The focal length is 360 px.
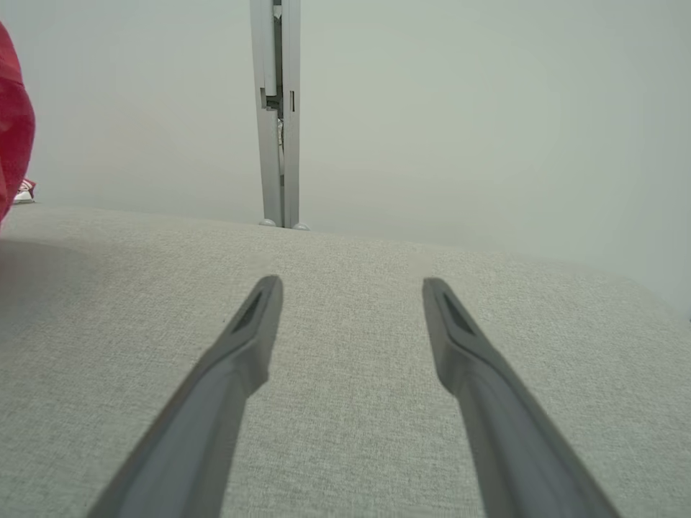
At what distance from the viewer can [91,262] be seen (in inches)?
13.35

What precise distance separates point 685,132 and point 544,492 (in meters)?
0.845

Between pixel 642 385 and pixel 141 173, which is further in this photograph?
pixel 141 173

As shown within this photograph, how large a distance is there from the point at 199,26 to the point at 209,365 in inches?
27.85

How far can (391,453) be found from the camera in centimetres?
20.3

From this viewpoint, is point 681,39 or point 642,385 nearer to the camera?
point 642,385

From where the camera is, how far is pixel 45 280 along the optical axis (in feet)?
1.016

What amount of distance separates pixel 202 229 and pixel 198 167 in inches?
13.65

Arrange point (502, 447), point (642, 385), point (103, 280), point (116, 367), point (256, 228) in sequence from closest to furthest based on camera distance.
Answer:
point (502, 447) < point (116, 367) < point (642, 385) < point (103, 280) < point (256, 228)

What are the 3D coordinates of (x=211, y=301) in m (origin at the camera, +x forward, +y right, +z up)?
(0.299, -0.113, -0.036)

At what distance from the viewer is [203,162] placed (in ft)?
2.341

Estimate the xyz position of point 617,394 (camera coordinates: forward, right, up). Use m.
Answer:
(0.254, 0.195, -0.098)

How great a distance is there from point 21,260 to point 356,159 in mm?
528

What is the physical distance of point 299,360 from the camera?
9.93 inches

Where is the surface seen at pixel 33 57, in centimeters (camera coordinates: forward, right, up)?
(63.4, -59.4, 38.5)

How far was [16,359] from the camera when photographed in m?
0.233

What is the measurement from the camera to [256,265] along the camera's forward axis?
356 mm

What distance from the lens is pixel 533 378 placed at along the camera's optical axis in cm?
25.9

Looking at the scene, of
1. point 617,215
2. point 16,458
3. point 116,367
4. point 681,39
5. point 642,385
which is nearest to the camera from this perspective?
point 16,458

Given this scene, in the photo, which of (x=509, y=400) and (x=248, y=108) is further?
(x=248, y=108)

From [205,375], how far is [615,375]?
12.36 inches

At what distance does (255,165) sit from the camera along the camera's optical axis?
710 millimetres

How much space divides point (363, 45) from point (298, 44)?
0.368ft
